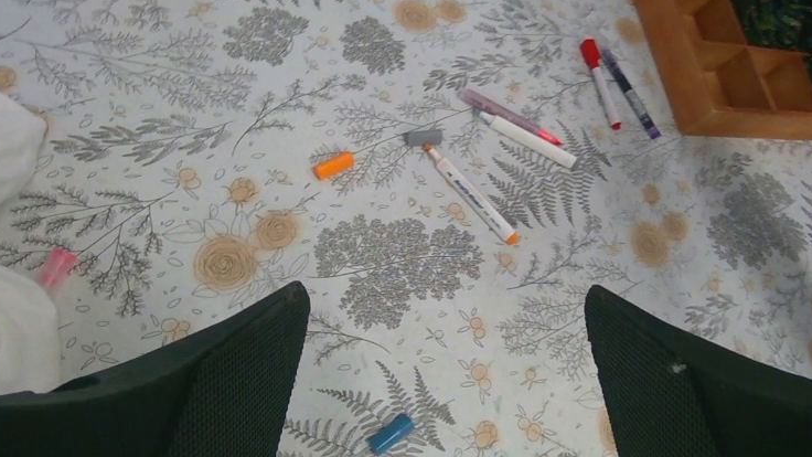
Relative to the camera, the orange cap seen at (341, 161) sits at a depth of 0.369 meters.
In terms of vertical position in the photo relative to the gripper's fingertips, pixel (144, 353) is further down.
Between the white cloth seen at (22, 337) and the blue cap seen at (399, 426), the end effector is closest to the blue cap.
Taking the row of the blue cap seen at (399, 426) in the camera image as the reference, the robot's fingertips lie above it.
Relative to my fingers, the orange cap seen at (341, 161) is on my left.
